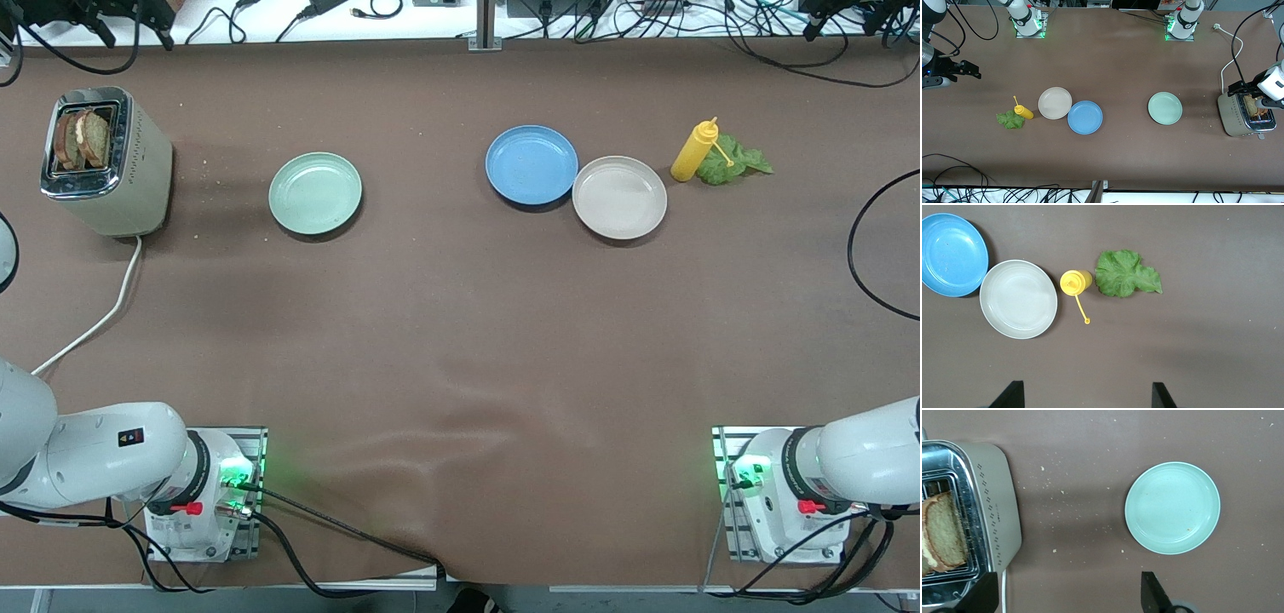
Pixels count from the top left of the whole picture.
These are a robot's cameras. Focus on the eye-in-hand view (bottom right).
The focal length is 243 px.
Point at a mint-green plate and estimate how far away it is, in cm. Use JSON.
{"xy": [1173, 508], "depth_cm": 52.1}
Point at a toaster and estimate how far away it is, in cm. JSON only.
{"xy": [990, 502], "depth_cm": 38.2}
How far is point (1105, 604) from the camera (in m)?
0.56
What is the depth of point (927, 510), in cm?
31.0
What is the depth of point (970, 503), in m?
0.34
